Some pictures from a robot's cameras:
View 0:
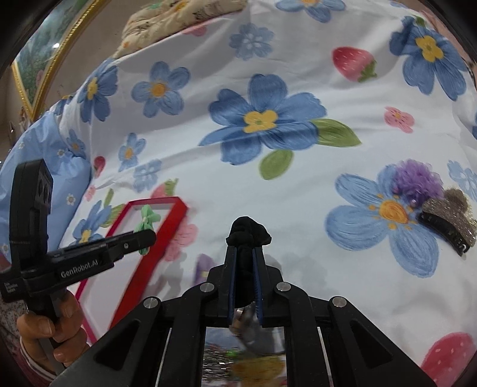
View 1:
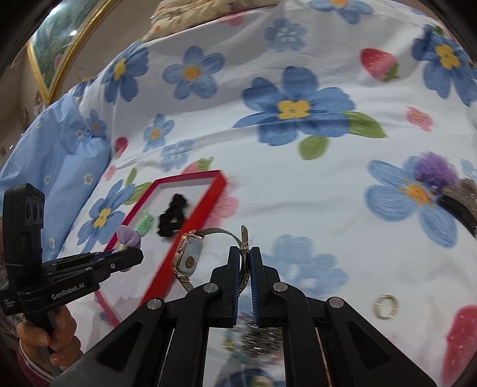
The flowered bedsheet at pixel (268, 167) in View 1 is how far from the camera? 0.289 m.
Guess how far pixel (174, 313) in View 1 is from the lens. 0.061 m.
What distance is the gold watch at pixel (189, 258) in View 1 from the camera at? 0.136 m.
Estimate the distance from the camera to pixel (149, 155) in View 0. 0.468 m.
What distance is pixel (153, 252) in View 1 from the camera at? 0.269 m.
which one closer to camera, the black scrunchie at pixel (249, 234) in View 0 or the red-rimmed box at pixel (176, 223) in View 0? The black scrunchie.
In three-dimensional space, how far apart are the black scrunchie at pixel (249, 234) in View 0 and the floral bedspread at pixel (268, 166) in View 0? 0.175 m.
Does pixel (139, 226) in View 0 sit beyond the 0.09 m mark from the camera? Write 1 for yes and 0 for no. 1
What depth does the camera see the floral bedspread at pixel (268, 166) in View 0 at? 0.283 m.
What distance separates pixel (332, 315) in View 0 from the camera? 0.056 m.
